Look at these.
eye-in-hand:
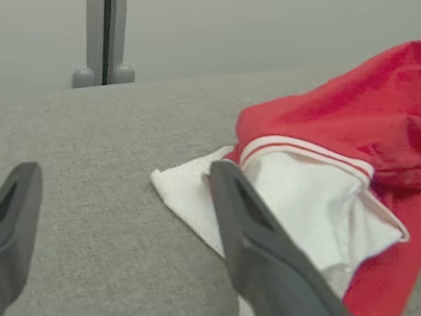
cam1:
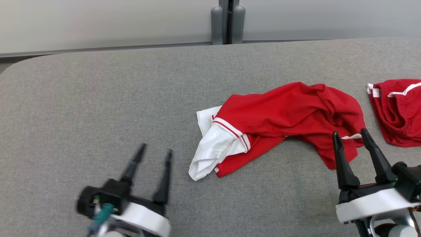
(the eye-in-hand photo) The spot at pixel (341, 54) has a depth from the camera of 38.1 inches.
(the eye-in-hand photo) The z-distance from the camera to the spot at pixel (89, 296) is 8.0 inches.
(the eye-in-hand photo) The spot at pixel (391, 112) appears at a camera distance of 11.5 inches.
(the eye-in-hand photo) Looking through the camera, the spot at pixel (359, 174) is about 8.5 inches away.
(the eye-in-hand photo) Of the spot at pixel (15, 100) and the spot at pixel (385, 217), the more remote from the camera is the spot at pixel (15, 100).
